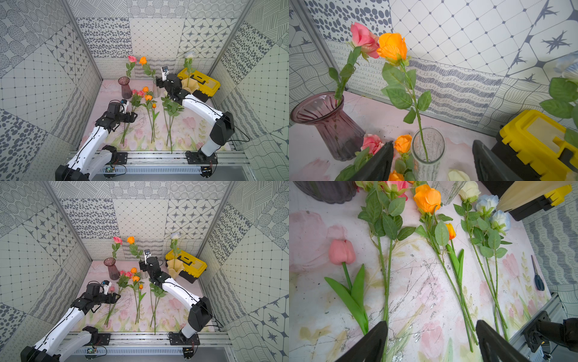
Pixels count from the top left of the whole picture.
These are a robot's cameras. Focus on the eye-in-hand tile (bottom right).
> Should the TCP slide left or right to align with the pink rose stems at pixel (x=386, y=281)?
left
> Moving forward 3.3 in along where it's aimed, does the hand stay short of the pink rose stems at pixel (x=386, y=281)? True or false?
true
